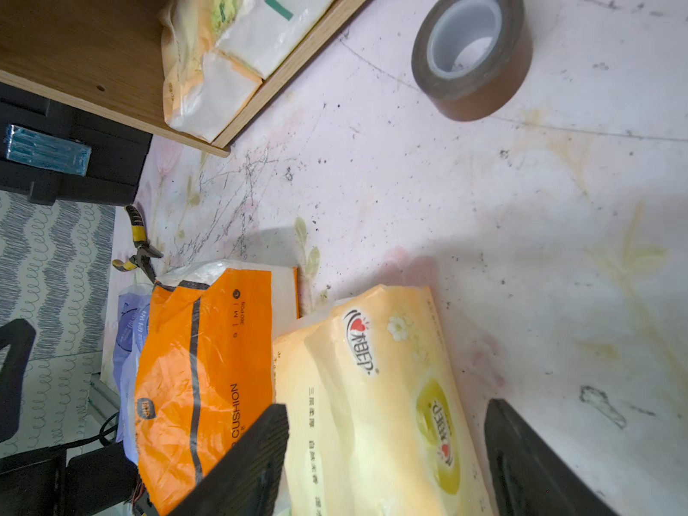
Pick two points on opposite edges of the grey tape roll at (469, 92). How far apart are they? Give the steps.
Actual span ≈ 5.9 cm
Edges: (411, 60), (530, 60)
Apparent span = 530 − 411 = 119 px
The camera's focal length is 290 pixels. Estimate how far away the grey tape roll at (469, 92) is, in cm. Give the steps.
Depth = focal length × actual span ÷ apparent span = 290 × 5.9 ÷ 119 = 14.4 cm
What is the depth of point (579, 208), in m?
0.130
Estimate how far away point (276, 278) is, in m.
0.215
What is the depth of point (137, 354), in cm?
24.5
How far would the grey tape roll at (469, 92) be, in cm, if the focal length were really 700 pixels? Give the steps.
Depth = focal length × actual span ÷ apparent span = 700 × 5.9 ÷ 119 = 34.7 cm
